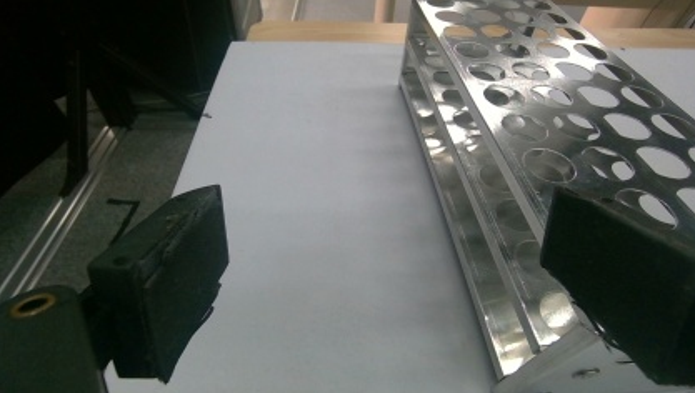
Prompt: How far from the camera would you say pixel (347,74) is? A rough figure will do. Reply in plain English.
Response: Pixel (347,74) sits about 321 millimeters away.

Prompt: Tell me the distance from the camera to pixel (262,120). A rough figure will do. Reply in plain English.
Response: 271 millimeters.

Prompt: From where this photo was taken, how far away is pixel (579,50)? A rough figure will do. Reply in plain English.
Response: I'd say 205 millimeters.

